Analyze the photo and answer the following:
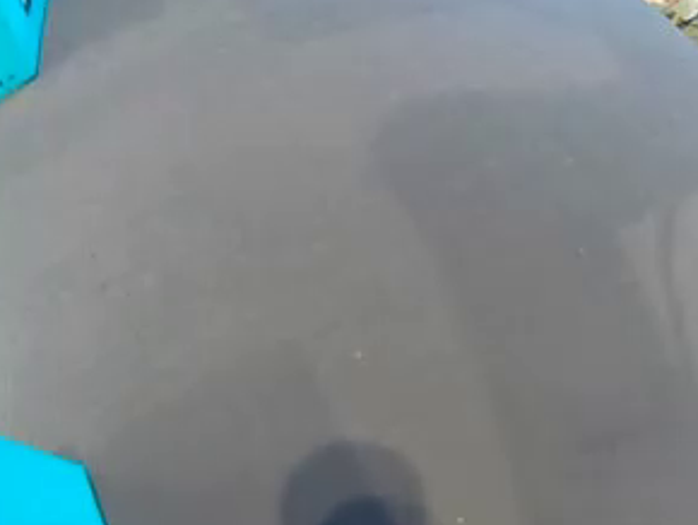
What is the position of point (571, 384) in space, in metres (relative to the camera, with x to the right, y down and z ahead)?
(0.121, 0.064, 0.252)

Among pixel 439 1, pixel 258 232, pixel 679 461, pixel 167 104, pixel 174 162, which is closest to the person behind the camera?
pixel 679 461

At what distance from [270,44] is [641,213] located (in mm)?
325

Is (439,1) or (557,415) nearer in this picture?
(557,415)

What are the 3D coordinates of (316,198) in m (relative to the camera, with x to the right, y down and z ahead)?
(-0.021, -0.041, 0.322)

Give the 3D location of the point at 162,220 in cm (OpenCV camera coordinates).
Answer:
(-12.3, -3.3, 32.2)

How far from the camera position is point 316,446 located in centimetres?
24.4

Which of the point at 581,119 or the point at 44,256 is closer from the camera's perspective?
the point at 44,256

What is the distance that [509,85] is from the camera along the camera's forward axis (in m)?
0.377

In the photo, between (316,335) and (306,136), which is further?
(306,136)

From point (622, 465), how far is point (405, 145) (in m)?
0.244

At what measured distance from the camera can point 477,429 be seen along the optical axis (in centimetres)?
24.3

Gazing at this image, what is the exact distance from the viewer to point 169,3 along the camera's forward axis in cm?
47.5

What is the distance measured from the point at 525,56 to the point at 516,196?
16.4 cm

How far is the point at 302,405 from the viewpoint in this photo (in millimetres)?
255

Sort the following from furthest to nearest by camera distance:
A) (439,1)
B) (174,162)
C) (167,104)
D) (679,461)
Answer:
(439,1) → (167,104) → (174,162) → (679,461)

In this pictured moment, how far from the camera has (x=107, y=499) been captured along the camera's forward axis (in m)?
0.235

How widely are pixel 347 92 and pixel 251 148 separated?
8.3 cm

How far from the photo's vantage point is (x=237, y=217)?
318 mm

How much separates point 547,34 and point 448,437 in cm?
37.5

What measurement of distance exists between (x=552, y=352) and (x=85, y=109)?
419 millimetres

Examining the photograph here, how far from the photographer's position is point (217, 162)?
344 millimetres

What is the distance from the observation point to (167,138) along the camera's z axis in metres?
0.361
